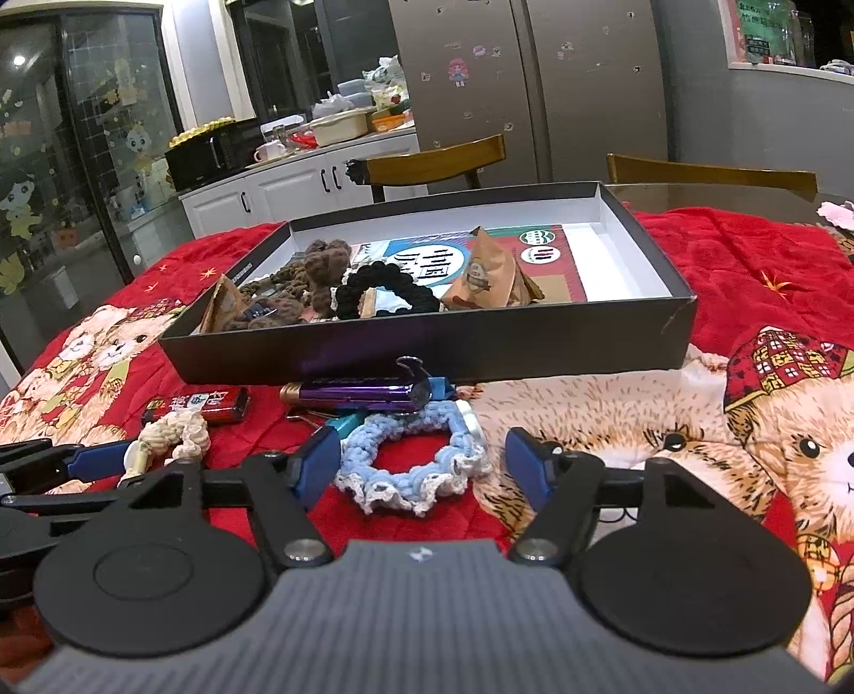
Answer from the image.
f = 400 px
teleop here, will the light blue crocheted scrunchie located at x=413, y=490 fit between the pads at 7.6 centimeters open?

Yep.

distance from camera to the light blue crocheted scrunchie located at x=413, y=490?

About 5.7 inches.

